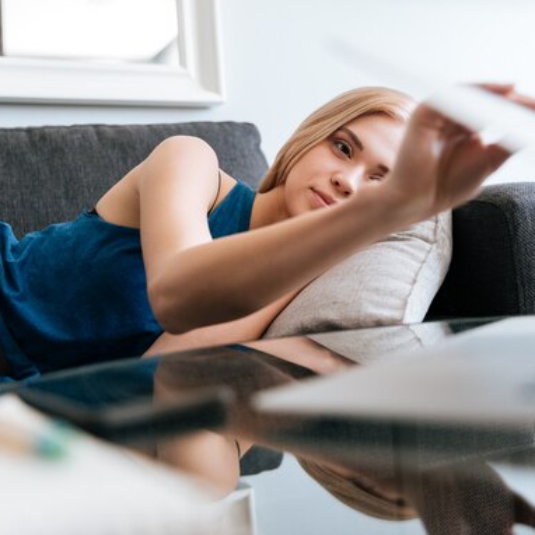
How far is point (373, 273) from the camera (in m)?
1.064
